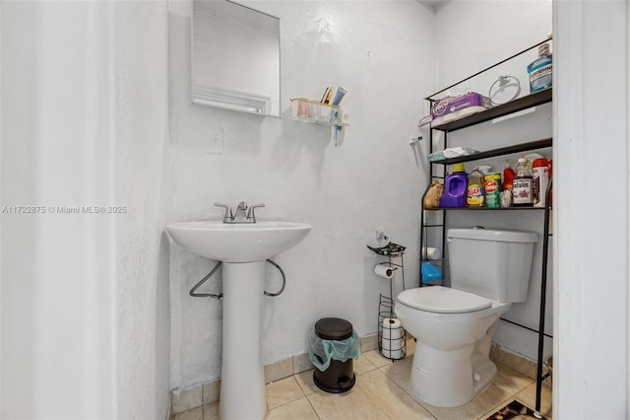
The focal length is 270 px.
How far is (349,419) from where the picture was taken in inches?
43.8

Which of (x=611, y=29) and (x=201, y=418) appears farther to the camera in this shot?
(x=201, y=418)

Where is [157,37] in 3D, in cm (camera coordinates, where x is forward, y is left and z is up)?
(79, 46, 50)

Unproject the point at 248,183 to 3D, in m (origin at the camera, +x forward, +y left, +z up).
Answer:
(1.31, 0.32, 0.13)

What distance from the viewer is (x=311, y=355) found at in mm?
1370

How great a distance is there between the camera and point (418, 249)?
181cm

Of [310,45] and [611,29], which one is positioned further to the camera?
[310,45]

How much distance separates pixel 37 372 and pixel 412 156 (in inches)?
73.2

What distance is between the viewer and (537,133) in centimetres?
139

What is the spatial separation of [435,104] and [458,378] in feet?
4.87

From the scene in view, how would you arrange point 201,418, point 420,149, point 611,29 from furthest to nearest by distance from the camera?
point 420,149 → point 201,418 → point 611,29

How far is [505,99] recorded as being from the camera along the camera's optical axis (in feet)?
4.90

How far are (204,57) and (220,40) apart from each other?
0.12m

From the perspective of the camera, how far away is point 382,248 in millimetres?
1602

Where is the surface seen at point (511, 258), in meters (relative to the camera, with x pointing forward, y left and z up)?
(1.34, -0.97, -0.24)

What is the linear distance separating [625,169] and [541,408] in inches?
50.1

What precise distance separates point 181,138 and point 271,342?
1054 mm

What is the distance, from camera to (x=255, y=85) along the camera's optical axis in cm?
131

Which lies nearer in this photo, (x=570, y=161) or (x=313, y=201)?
(x=570, y=161)

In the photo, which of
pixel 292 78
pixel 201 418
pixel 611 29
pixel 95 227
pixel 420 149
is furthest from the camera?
pixel 420 149

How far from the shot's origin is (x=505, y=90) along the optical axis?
149cm

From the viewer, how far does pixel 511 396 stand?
1.23m

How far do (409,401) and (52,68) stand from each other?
153cm
